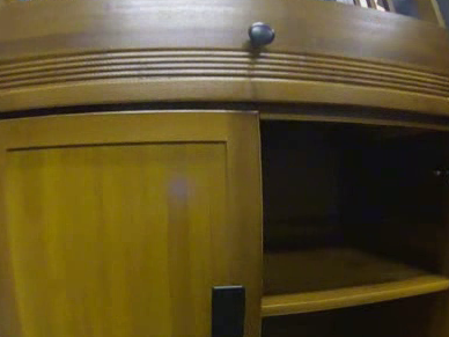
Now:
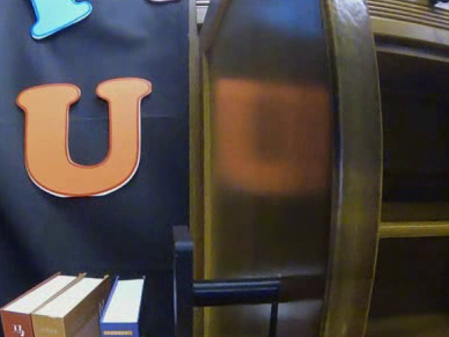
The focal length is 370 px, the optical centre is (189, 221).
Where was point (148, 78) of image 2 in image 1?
hidden
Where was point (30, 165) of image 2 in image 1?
out of view
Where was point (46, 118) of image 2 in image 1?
out of view
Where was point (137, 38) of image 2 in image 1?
hidden
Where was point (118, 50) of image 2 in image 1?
out of view
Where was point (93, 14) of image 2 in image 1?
out of view
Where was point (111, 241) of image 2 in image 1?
out of view
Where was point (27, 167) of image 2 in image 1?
out of view
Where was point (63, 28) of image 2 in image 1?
out of view
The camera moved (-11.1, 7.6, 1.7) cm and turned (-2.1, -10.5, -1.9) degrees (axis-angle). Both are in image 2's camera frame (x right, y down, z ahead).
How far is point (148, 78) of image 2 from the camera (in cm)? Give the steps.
In image 1: hidden, so can't triangulate
Depth: about 61.2 cm
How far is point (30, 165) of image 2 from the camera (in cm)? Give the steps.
In image 1: out of view, so can't triangulate
Depth: about 63.9 cm
